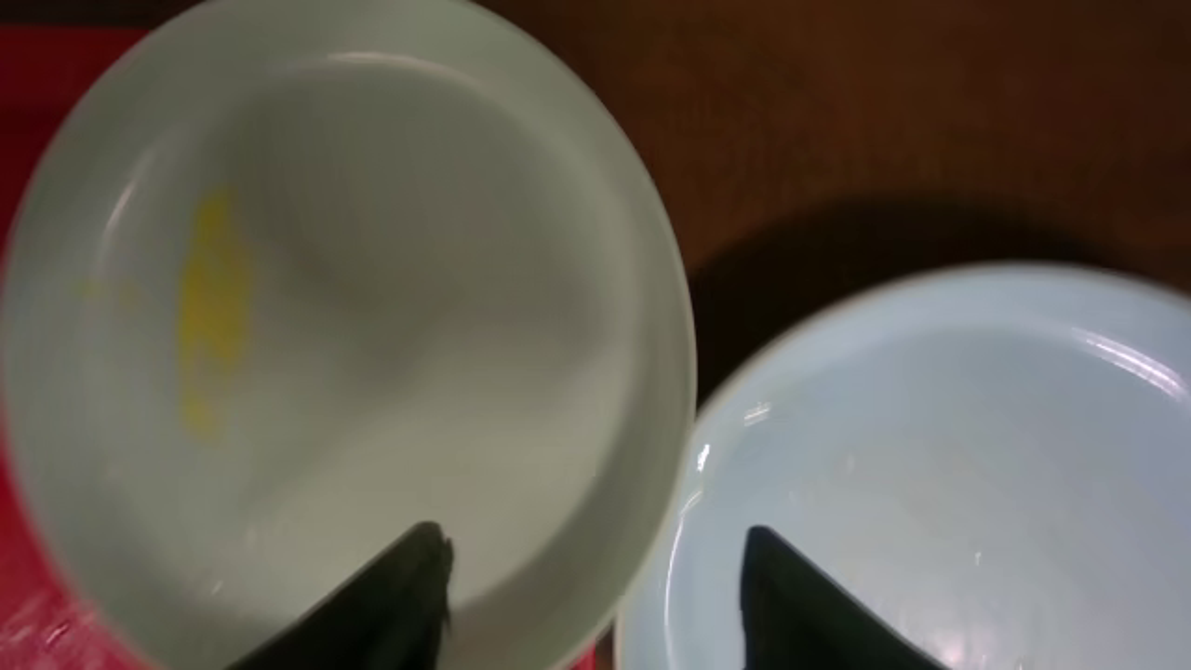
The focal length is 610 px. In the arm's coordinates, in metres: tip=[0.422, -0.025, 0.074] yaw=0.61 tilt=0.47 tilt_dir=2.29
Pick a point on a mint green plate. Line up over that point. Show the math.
Mint green plate: pixel (354, 317)
Where the gripper would land: (604, 471)
Error right in the image ≈ -0.070 m
Error up in the image ≈ 0.041 m
Image right, in the arm's axes = (cos(yaw), sin(yaw)) = (cos(0.61), sin(0.61)) = (0.820, 0.573)
Image up, in the arm's axes = (-sin(yaw), cos(yaw)) = (-0.573, 0.820)
Move = error right · image right + error up · image up = -0.070 · (0.820, 0.573) + 0.041 · (-0.573, 0.820) = (-0.081, -0.006) m
Goal = tip + move = (0.422, -0.025) + (-0.081, -0.006) = (0.341, -0.031) m
Length of the move = √((-0.081)² + (-0.006)²) = 0.081 m
Already lined up (within 0.02 m)? 0.081 ≥ 0.02, so no
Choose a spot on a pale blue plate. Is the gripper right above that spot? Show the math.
Pale blue plate: pixel (931, 466)
Where the gripper would land: (604, 471)
Error right in the image ≈ 0.092 m
Error up in the image ≈ 0.000 m
Image right, in the arm's axes = (cos(yaw), sin(yaw)) = (cos(0.61), sin(0.61)) = (0.820, 0.573)
Image up, in the arm's axes = (-sin(yaw), cos(yaw)) = (-0.573, 0.820)
Move = error right · image right + error up · image up = 0.092 · (0.820, 0.573) + 0.000 · (-0.573, 0.820) = (0.075, 0.053) m
Goal = tip + move = (0.422, -0.025) + (0.075, 0.053) = (0.497, 0.028) m
Length of the move = √(0.075² + 0.053²) = 0.092 m
Lined up (within 0.02 m)? 0.092 ≥ 0.02, so no
